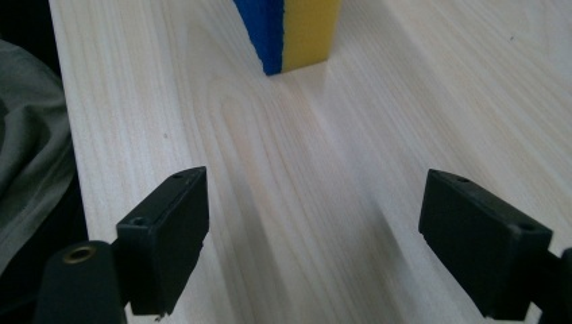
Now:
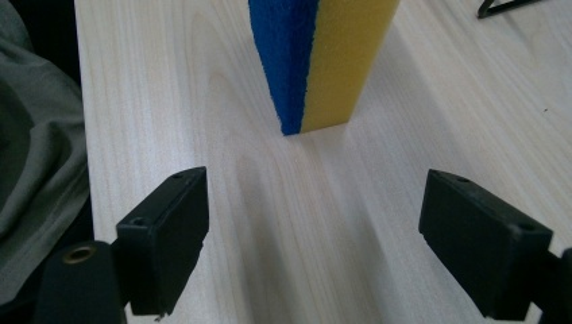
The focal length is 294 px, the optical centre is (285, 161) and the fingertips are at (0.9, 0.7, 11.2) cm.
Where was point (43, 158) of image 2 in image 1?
[20, 142]
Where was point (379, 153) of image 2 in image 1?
[363, 89]
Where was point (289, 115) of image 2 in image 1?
[269, 56]
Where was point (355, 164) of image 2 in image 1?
[339, 97]
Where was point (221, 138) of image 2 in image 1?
[204, 82]
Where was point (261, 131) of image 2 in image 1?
[243, 73]
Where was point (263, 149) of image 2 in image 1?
[247, 89]
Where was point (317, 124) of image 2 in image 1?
[298, 63]
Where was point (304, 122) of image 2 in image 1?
[284, 61]
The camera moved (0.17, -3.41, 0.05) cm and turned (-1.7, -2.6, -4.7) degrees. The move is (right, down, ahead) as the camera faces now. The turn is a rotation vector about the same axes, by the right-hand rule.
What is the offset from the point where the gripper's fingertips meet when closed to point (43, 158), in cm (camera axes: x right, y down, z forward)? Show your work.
Match in image 1: (20, 142)
Lens distortion: small
Without the rotation = (20, 142) rotated by (1.7, 2.6, 4.7) degrees = (45, 114)
Disparity in y = 114 - 158 = -44 px
Pixels from centre = 114 - 161 = -47 px
Depth = (focal length * move down - pixels from centre * move ahead) / disparity = (294 * (-3.41) - (-47) * 0.05) / (-44) = (-1002.54 - (-2.35)) / (-44) = -1000.19 / (-44) = 22.7 cm
Right of the camera ~ -18.9 cm
Down from the camera ~ -0.2 cm
Offset = (right, down, depth) - fingertips = (-18.9, -0.2, 22.7) - (0.9, 0.7, 11.2) = (-19.8, -0.9, 11.5) cm
Between the fingers? no
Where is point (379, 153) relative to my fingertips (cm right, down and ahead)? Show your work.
Match in image 1: (363, 89)
Lens distortion: small
Without the rotation = (363, 89) rotated by (1.7, 2.6, 4.7) degrees = (384, 86)
Disparity in y = 86 - 153 = -67 px
Pixels from centre = 86 - 161 = -75 px
Depth = (focal length * move down - pixels from centre * move ahead) / disparity = (294 * (-3.41) - (-75) * 0.05) / (-67) = (-1002.54 - (-3.75)) / (-67) = -998.79 / (-67) = 14.9 cm
Right of the camera = (x - centre x) * depth / focal length = (379 - 285) * 14.9 / 294 = 4.8 cm
Down from the camera = (y - centre y) * depth / focal length = (153 - 161) * 14.9 / 294 = -0.4 cm
Offset = (right, down, depth) - fingertips = (4.8, -0.4, 14.9) - (0.9, 0.7, 11.2) = (3.9, -1.1, 3.7) cm
Between the fingers? no
